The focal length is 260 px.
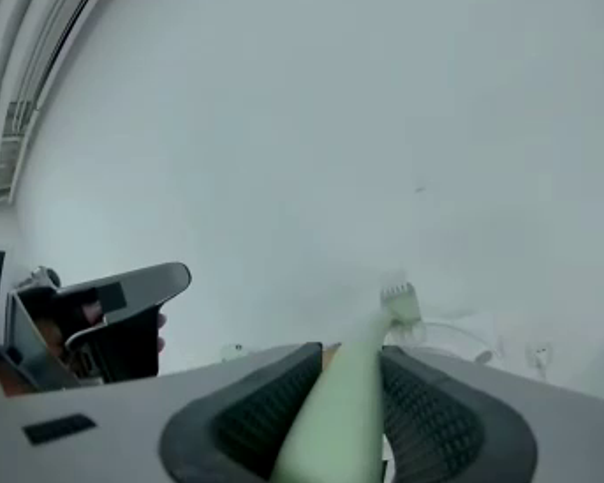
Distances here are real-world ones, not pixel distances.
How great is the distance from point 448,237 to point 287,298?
540 mm

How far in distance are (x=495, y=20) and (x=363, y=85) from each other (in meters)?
0.379

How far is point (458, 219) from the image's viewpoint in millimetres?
590

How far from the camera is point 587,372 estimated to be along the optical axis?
19.82 inches

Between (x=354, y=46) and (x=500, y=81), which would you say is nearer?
(x=500, y=81)

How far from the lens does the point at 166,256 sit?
1.132m

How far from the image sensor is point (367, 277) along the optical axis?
0.745m

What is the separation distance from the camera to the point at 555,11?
0.321m

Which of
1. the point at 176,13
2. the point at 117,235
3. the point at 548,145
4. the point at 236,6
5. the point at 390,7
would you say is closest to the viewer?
the point at 548,145

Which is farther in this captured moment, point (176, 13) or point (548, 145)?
point (176, 13)

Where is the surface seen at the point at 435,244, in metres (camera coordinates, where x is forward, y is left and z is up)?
(0.633, -0.345, -0.010)

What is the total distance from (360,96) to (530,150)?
0.452 metres

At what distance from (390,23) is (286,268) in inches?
30.13

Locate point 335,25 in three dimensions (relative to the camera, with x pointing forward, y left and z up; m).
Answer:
(0.586, -0.067, 0.579)

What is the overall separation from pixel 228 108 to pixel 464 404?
92.5cm

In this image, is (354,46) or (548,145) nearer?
(548,145)

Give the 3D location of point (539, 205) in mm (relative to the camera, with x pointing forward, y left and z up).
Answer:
(484, -572, 81)

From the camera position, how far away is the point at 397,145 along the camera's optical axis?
609 millimetres

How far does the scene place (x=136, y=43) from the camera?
93.7 centimetres

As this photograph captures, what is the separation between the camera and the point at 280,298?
90.2 cm

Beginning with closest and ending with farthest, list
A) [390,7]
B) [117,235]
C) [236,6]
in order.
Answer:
[390,7] < [236,6] < [117,235]

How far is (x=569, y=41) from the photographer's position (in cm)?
33.1

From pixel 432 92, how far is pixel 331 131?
27.9cm
